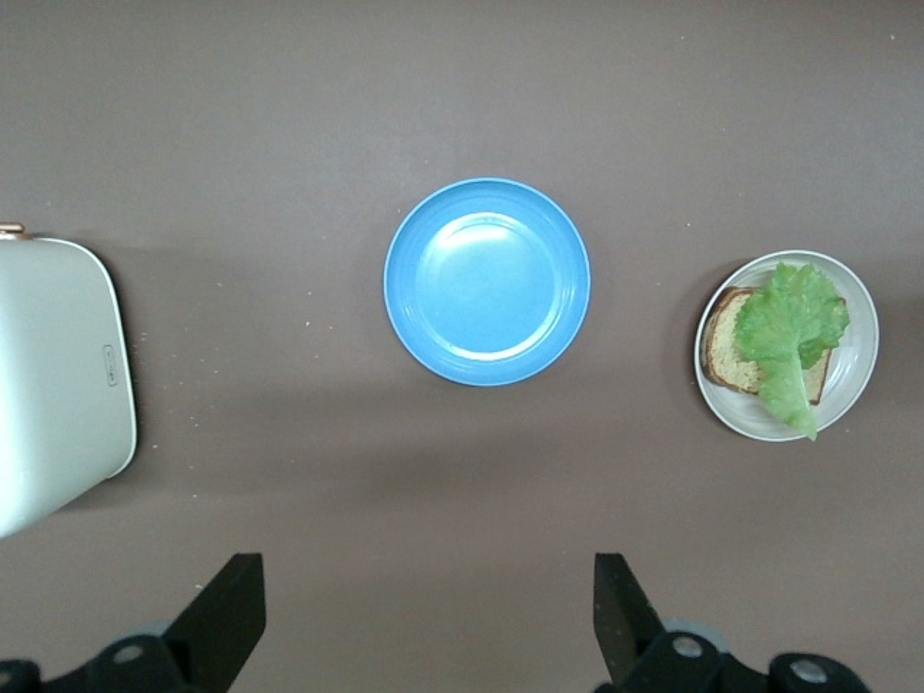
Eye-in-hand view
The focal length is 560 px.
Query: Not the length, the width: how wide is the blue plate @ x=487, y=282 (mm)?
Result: roughly 201mm
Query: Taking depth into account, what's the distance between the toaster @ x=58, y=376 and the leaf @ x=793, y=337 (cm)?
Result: My estimate is 65.0cm.
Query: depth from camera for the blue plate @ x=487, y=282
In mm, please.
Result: The blue plate @ x=487, y=282 sits about 554mm away.
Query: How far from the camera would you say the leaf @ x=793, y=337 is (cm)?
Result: Estimated at 54.4cm.
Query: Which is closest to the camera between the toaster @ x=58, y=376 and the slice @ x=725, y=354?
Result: the toaster
